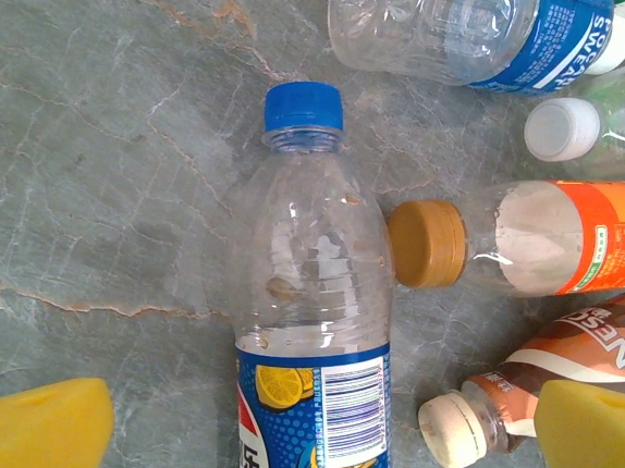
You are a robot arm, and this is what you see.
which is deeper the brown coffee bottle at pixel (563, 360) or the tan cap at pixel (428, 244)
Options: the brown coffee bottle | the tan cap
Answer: the brown coffee bottle
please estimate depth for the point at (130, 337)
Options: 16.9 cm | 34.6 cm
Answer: 16.9 cm
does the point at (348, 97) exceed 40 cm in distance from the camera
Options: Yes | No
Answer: No
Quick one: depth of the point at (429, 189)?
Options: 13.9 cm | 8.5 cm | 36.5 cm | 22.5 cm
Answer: 22.5 cm
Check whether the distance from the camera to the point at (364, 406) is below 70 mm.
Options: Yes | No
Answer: No
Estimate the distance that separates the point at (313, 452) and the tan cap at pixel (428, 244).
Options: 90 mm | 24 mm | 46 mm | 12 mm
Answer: 90 mm
